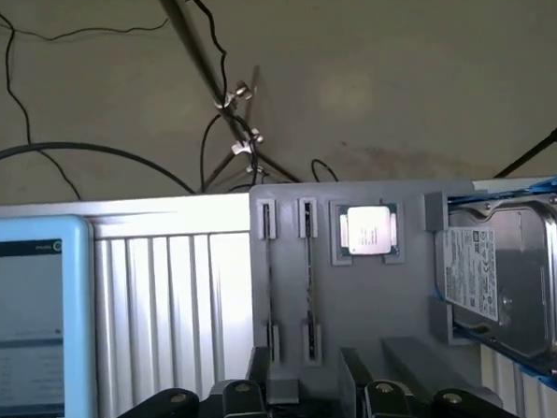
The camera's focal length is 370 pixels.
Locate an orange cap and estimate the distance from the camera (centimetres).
not visible
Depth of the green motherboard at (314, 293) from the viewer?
not visible
Where in the image do you see a grey plastic holder, and how far from the camera (in centimetres)?
(377, 308), 33.2 centimeters
Is a thin dark-green ram stick in the frame? (yes/no)
yes
